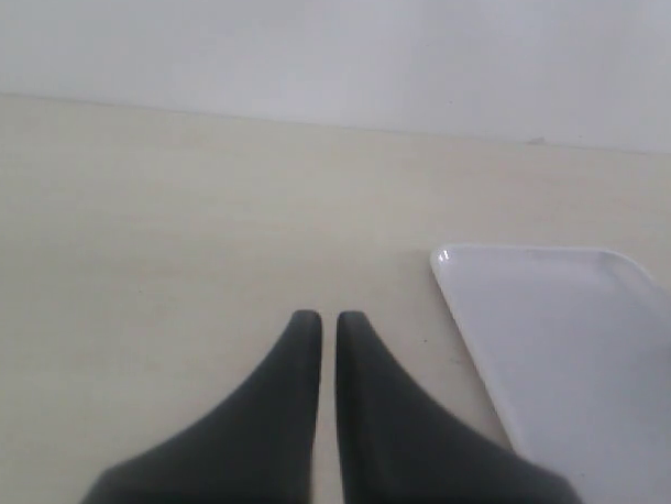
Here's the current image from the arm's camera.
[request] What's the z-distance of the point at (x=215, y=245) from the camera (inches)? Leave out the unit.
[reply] 18.1
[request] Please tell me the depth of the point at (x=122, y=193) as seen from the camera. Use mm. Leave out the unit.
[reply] 509
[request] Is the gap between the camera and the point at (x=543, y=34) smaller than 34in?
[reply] Yes.
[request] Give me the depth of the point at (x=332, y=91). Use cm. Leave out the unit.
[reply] 67.5
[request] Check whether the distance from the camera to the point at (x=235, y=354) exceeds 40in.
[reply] No.
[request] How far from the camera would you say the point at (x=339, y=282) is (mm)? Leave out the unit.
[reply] 440
